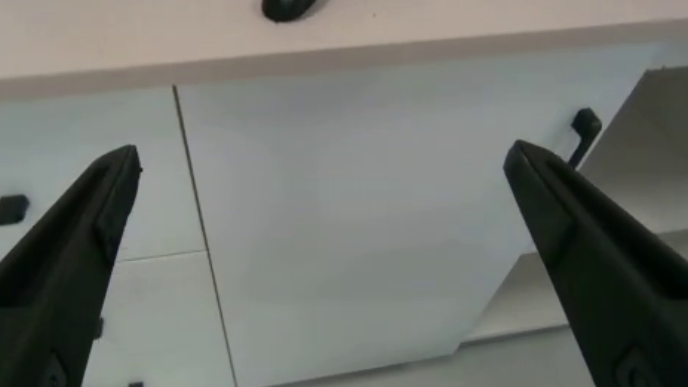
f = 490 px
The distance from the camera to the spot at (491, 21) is 350 mm.
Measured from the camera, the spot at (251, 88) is 333 mm away.
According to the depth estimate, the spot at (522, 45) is 353 mm from the camera.
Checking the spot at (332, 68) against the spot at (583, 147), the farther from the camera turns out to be the spot at (583, 147).
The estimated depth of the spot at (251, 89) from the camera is 335 mm.
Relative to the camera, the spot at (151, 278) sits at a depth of 484 mm.
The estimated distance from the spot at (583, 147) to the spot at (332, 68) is 269 mm.
